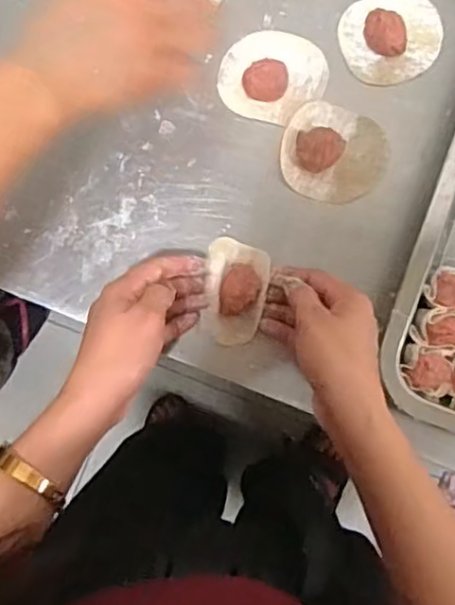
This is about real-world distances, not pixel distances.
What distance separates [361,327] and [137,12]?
0.240 meters

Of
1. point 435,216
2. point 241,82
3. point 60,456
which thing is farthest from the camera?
point 241,82

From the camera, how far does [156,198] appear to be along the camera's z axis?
1.686ft

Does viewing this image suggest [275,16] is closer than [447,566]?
No

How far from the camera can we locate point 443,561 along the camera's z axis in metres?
0.358

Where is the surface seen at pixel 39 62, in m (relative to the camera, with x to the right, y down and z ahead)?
(-0.105, -0.134, 0.357)

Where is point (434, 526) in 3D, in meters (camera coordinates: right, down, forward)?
(0.111, 0.118, 0.366)

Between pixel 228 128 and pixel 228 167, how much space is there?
0.032m

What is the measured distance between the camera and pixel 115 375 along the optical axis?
406 millimetres

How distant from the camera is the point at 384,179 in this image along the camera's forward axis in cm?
50.7

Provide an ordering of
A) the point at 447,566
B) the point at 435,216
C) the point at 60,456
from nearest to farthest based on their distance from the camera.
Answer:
the point at 447,566 < the point at 60,456 < the point at 435,216

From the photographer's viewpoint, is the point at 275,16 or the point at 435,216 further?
the point at 275,16

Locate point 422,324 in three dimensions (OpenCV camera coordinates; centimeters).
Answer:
(13.9, 1.4, 47.2)

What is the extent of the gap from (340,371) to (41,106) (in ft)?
0.767

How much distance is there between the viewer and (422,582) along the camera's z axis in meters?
0.359

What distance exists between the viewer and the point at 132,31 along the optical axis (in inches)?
15.05

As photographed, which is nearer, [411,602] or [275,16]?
[411,602]

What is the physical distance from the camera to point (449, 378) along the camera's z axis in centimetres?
46.6

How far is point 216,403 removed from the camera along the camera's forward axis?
1.212 meters

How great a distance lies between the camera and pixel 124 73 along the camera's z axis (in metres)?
0.385

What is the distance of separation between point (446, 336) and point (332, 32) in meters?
0.257

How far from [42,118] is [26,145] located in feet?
0.058

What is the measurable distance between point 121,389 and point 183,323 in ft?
0.321
